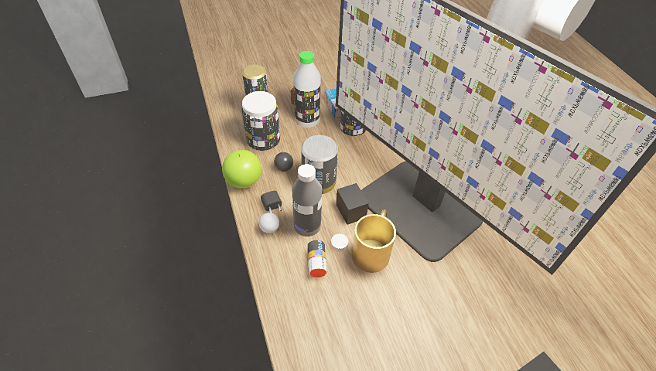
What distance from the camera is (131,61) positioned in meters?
2.268

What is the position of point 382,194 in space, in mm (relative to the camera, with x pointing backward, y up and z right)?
(-950, -19, 115)

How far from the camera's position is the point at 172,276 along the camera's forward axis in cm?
151.4

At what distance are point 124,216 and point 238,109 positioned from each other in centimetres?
81.3

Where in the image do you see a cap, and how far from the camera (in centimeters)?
(339, 243), 86.8 centimeters

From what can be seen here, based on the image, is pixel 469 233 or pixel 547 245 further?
pixel 469 233

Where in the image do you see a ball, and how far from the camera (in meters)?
[268,222], 0.864 meters

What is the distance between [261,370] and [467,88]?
40.54 inches

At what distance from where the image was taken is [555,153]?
61.7 cm

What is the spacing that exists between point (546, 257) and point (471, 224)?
7.71 inches

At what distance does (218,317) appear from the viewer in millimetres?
1427

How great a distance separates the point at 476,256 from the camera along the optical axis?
87.1 cm

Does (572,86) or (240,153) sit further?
(240,153)

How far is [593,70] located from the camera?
1.269 metres

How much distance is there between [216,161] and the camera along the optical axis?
6.077ft

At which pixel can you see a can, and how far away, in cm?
(321, 159), 87.5 cm

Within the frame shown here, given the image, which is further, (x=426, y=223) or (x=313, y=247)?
(x=426, y=223)

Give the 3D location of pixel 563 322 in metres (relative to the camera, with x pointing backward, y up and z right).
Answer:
(-0.790, -0.240, 0.412)

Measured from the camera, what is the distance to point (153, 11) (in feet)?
8.436

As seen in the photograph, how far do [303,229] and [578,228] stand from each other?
0.465 m

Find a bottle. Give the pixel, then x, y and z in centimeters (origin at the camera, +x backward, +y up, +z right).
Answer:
(306,91), at (-100.5, 20.9, -4.7)
